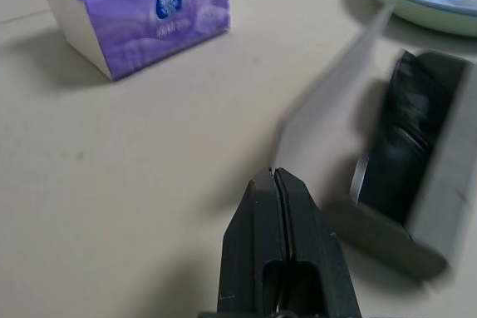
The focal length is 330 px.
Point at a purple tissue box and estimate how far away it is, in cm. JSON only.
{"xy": [135, 11], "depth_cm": 22.7}
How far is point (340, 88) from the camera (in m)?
0.219
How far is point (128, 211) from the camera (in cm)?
17.6
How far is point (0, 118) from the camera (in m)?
0.228
